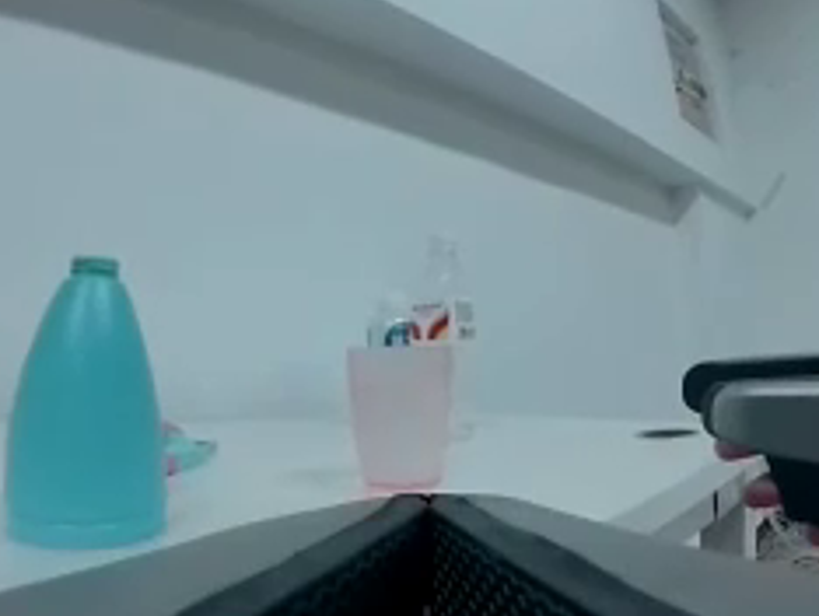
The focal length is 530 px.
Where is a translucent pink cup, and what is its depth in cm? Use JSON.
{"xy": [400, 386], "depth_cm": 35.7}
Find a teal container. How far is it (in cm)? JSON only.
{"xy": [89, 425], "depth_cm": 21.6}
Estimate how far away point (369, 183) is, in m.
1.027
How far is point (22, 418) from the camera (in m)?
0.206
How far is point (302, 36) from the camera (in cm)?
98.4
